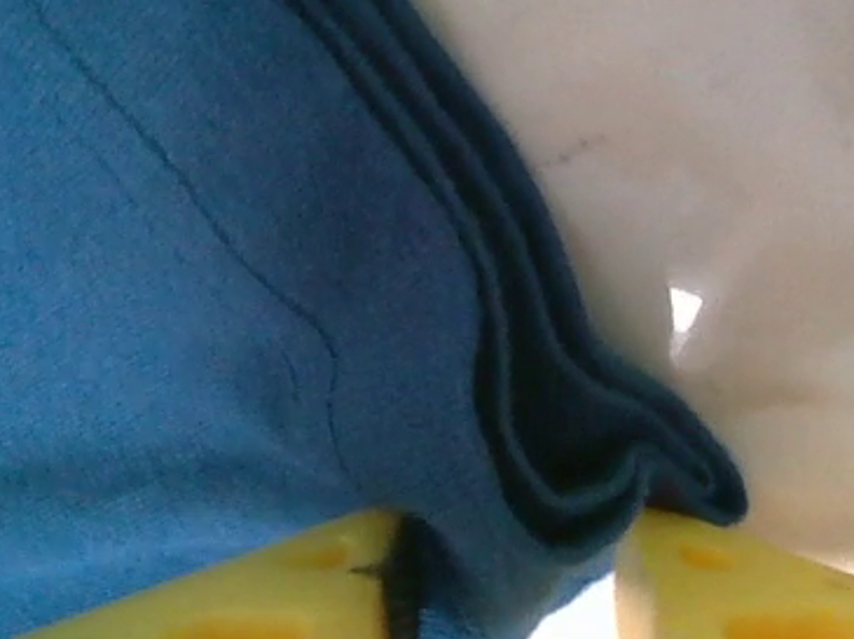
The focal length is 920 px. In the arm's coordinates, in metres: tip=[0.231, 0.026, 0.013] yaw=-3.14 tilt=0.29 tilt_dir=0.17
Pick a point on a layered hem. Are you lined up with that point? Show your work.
Layered hem: pixel (581, 431)
Going straight down, the gripper lands at: (516, 554)
Error right in the picture ≈ 0.006 m
Error up in the picture ≈ 0.017 m
Picture right, in the arm's axes = (cos(yaw), sin(yaw)) = (cos(-3.14), sin(-3.14)) = (-1.000, -0.002)
Picture up, in the arm's axes = (-sin(yaw), cos(yaw)) = (0.002, -1.000)
Move = error right · picture right + error up · picture up = 0.006 · (-1.000, -0.002) + 0.017 · (0.002, -1.000) = (-0.006, -0.017) m
Goal = tip + move = (0.231, 0.026) + (-0.006, -0.017) = (0.225, 0.009) m
Length of the move = √((-0.006)² + (-0.017)²) = 0.018 m
Lined up (within 0.02 m)? 0.018 < 0.02, so yes
